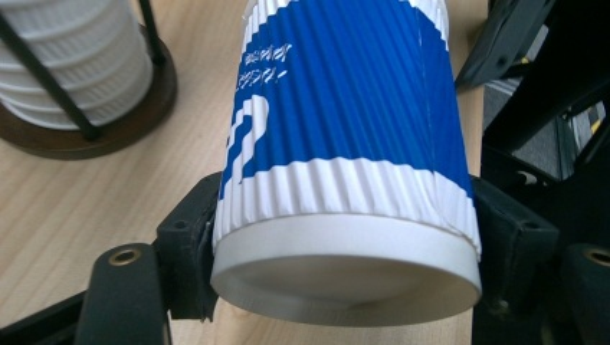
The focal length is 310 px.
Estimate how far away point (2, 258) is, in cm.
14.9
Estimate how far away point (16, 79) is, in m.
0.136
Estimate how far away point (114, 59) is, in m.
0.153
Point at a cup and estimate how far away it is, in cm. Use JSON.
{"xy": [348, 243], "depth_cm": 5.1}
